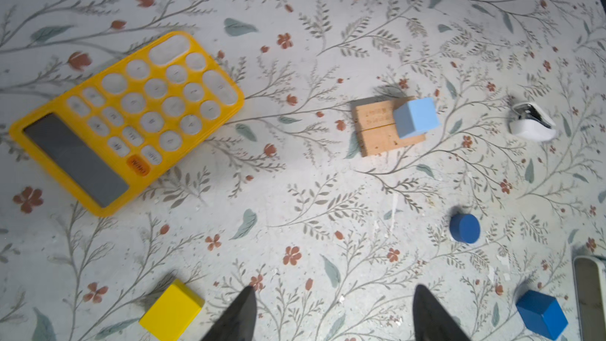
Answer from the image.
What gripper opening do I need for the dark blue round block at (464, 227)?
about 3.3 cm

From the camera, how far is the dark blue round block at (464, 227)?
about 27.6 cm

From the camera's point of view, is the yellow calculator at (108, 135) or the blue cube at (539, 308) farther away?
the blue cube

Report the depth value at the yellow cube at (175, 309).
about 18.7 cm

